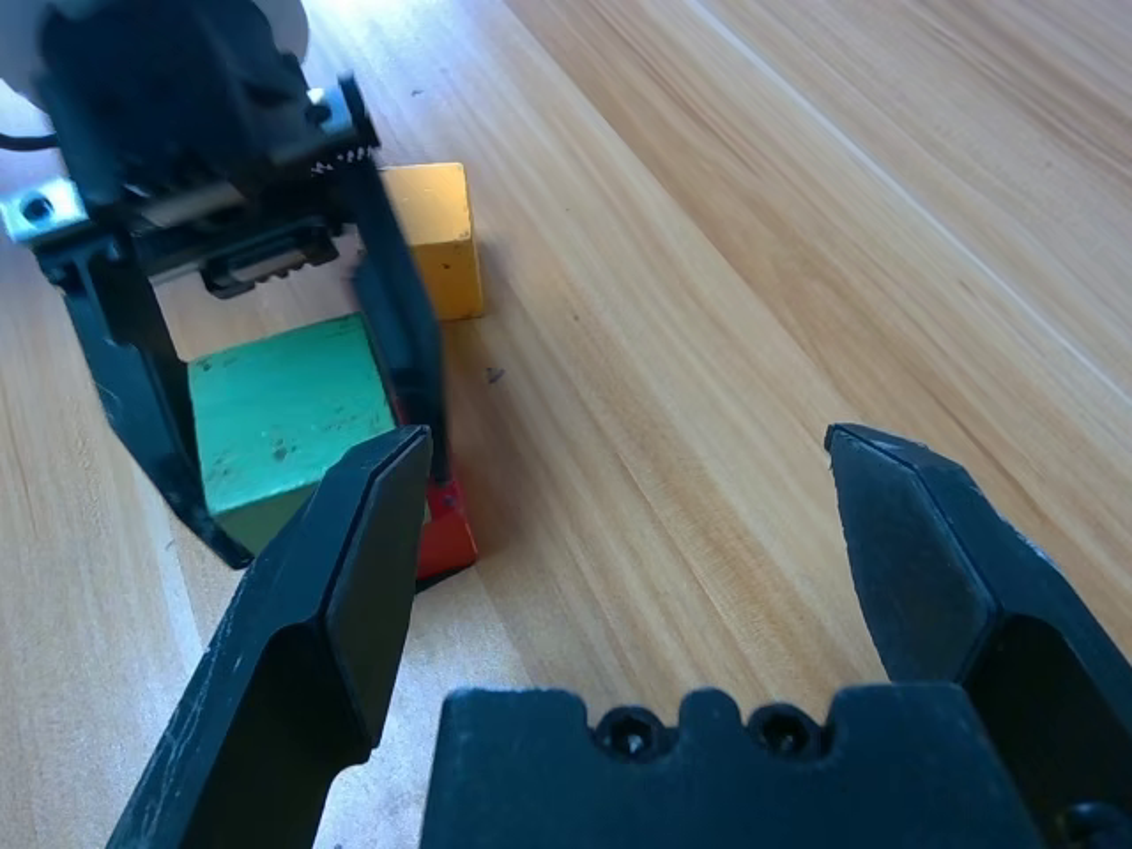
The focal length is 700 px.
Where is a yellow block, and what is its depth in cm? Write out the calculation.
Position in the image: (435, 236)
Edges: (422, 164), (450, 321)
Span in the image = √((450 − 422)² + (321 − 164)²) = 159 px
Physical span ≈ 5.6 cm
Distance = focal length × physical span ÷ span in the image = 700 × 5.6 ÷ 159 = 24.7 cm
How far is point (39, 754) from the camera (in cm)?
18.8
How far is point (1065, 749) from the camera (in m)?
0.071
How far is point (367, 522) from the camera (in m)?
0.095
